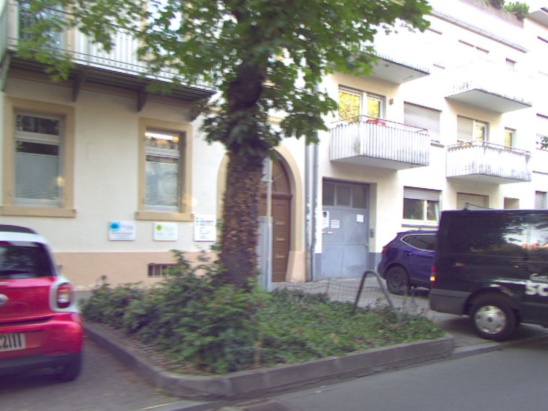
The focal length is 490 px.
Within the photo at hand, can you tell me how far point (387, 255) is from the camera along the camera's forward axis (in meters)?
12.3

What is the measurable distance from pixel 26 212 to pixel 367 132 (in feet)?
29.8

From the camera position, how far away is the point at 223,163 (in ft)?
19.5

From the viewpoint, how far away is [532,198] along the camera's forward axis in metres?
22.5

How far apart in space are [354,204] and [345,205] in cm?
80

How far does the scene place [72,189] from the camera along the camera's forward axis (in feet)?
33.9

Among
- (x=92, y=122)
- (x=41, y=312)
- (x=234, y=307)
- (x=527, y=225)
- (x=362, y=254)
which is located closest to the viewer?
(x=41, y=312)

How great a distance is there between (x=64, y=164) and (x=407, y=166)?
37.2 feet

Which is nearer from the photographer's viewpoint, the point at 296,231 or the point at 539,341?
the point at 539,341

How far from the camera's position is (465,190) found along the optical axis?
63.3 ft

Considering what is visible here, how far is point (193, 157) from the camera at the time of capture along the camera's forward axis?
1209 cm

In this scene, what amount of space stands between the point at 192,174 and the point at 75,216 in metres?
3.02

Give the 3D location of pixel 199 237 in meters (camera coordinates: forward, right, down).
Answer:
(12.11, -1.87, 0.77)

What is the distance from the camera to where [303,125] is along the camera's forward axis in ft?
21.3

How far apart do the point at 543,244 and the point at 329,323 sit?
335 centimetres

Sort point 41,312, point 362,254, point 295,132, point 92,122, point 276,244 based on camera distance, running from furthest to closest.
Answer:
point 362,254, point 276,244, point 92,122, point 295,132, point 41,312

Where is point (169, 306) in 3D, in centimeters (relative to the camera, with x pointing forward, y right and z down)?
(563, -123, 114)

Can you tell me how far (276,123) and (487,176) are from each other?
15227 mm

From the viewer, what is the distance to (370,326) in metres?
6.97

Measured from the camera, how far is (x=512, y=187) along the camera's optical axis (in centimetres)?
2126

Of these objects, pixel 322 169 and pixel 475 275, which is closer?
pixel 475 275

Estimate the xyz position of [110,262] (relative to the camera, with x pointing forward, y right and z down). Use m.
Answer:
(10.67, -3.65, 1.22)

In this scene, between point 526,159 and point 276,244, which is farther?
point 526,159
